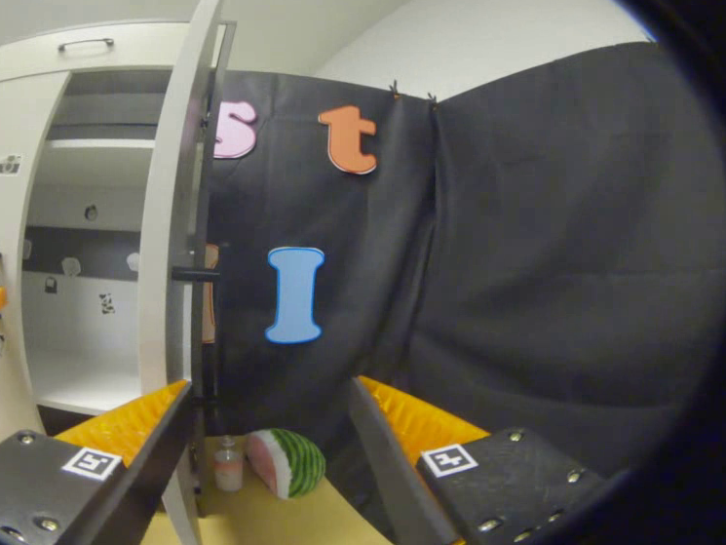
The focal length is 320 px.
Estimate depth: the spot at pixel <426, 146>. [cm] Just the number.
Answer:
99.5
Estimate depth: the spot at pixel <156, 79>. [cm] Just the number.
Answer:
33.1
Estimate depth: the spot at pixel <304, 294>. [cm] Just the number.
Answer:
91.6
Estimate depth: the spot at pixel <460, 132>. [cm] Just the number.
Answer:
92.5
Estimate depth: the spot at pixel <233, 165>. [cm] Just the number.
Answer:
83.3
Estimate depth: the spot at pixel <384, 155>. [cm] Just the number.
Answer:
96.8
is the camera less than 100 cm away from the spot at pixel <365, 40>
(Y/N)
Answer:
N
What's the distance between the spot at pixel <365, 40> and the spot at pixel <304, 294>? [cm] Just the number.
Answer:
183.7
